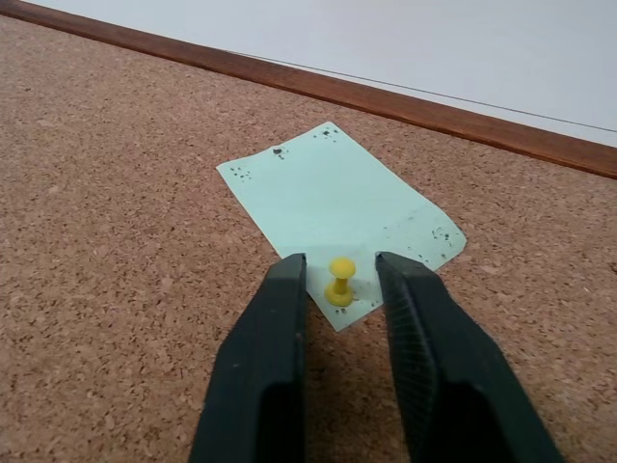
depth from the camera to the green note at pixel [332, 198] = 0.13 meters
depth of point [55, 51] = 0.20 meters
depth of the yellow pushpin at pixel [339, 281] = 0.10 meters
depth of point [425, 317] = 0.07 meters
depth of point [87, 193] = 0.13 meters
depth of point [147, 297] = 0.10 meters
